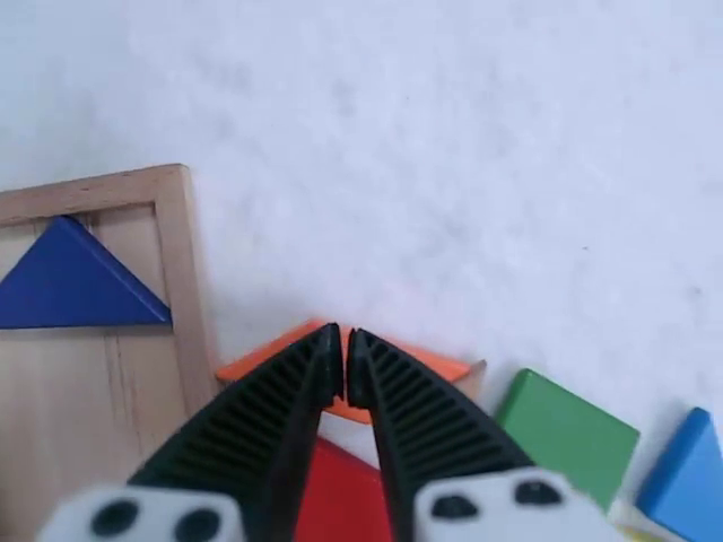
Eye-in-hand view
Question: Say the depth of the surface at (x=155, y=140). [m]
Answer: 0.165 m.

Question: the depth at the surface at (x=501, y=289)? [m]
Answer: 0.157 m.

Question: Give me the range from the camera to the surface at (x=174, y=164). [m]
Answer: 0.161 m.

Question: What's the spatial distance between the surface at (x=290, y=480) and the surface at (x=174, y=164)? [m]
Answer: 0.109 m.

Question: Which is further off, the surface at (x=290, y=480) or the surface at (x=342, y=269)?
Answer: The surface at (x=342, y=269).

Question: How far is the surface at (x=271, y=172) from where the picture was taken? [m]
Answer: 0.163 m.

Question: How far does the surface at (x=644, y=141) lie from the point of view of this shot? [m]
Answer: 0.153 m.

